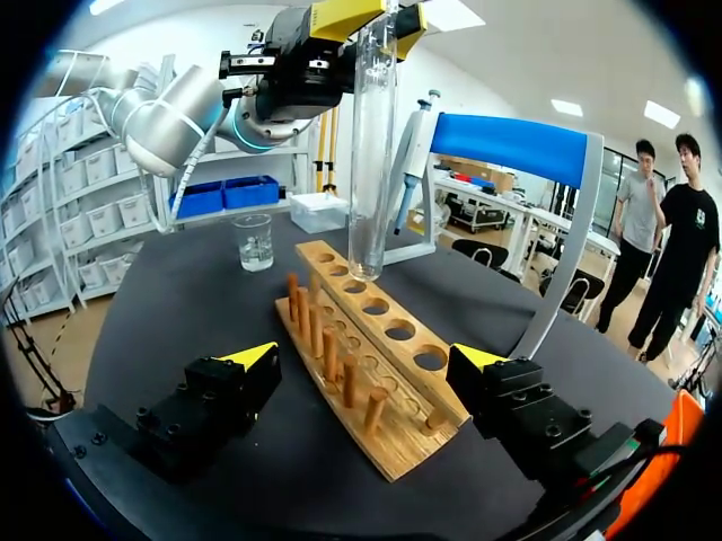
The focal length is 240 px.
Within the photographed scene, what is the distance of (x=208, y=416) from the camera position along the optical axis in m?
0.05

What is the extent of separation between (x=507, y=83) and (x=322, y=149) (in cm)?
372.9

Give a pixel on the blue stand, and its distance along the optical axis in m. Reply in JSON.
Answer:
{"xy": [513, 148], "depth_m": 0.214}

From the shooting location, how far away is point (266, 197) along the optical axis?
62.86 inches

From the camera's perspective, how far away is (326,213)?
0.54 meters

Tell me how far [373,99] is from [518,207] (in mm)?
1771

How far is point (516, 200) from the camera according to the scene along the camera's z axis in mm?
1506

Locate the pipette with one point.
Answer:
(408, 148)

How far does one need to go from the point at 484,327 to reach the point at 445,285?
0.11 meters

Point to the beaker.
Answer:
[254, 239]

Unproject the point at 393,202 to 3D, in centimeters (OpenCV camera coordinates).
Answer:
(4.4, -9.7, 37.1)

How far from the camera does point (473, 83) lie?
290.4 centimetres

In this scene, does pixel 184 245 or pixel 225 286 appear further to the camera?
pixel 184 245

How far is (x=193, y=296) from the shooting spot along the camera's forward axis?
0.29 meters

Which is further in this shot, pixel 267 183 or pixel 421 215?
pixel 421 215

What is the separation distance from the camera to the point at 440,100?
2.74 metres

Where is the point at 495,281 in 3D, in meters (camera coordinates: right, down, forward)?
(0.242, 0.034, 0.396)

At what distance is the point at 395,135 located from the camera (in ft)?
8.63

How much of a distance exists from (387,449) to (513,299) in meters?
0.33
